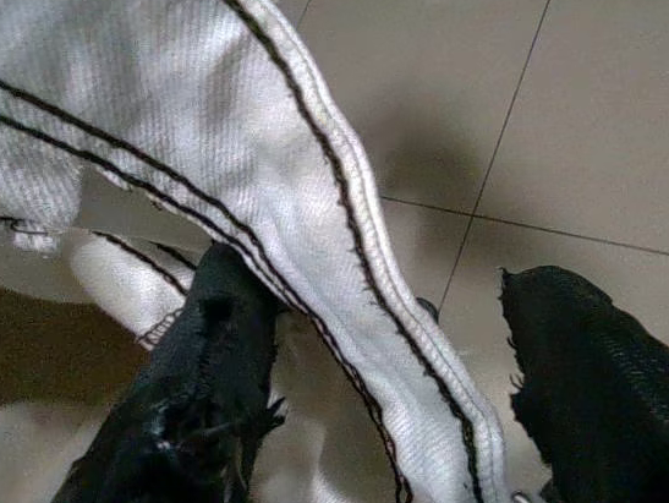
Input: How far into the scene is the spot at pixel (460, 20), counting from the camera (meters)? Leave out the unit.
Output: 0.871
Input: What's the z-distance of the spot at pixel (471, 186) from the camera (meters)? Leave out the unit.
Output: 0.780
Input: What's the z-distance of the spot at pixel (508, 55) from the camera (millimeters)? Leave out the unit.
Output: 805
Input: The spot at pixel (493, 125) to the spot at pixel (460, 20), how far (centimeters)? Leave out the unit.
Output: 23.5
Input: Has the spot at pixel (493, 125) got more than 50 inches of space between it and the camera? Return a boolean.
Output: False
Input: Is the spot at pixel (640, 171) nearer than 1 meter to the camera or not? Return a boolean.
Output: True
